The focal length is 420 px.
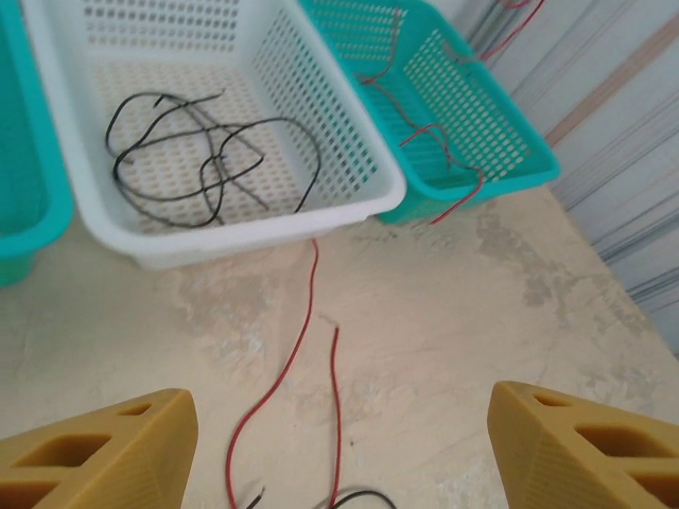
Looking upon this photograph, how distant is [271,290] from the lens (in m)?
0.394

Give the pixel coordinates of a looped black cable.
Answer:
[202,159]

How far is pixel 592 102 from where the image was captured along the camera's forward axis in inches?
26.72

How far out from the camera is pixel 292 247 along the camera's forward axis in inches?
16.87

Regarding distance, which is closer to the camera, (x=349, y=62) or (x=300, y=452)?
(x=300, y=452)

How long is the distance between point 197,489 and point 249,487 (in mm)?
37

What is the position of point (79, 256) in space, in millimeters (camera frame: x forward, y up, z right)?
(340, -4, -213)

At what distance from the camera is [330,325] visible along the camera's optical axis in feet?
1.313

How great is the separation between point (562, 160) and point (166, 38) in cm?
66.4

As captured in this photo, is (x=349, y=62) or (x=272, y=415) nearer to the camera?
(x=272, y=415)

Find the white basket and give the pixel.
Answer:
(350, 202)

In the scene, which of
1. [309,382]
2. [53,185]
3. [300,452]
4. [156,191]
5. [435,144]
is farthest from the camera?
[435,144]

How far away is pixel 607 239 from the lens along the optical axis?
0.700 meters

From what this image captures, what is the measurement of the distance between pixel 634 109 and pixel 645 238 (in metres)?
0.201

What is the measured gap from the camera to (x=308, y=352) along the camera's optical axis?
0.376m

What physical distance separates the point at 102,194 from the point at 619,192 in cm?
74.0

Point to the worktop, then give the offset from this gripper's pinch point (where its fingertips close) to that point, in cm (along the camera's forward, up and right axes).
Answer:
(509, 308), offset (41.6, -3.5, 21.5)

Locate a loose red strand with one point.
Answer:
(310, 308)

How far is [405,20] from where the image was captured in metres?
0.628

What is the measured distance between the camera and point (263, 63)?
1.680ft

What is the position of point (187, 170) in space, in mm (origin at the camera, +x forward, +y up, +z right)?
(418, 83, -150)
